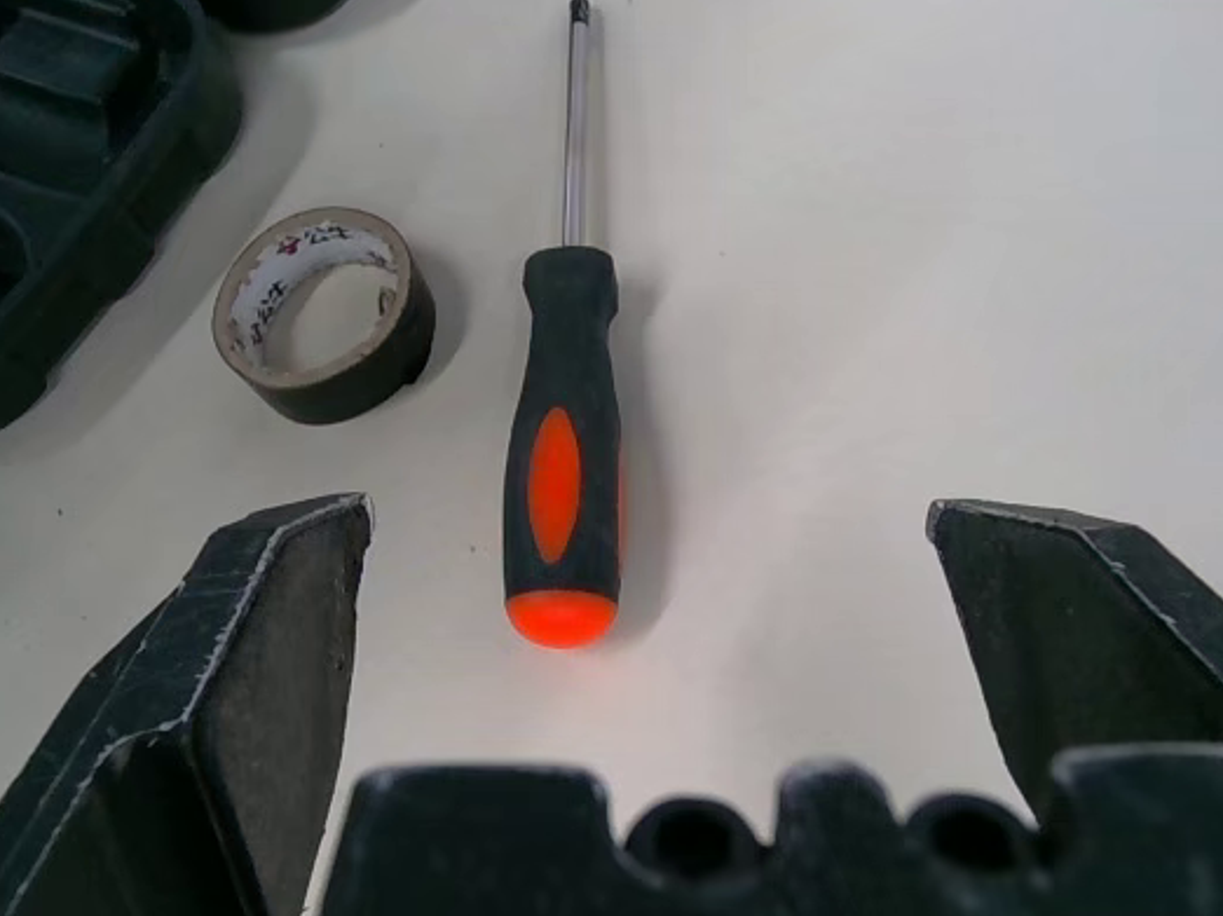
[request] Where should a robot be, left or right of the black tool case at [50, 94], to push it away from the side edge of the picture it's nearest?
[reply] left
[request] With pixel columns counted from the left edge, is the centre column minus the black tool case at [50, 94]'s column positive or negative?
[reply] positive
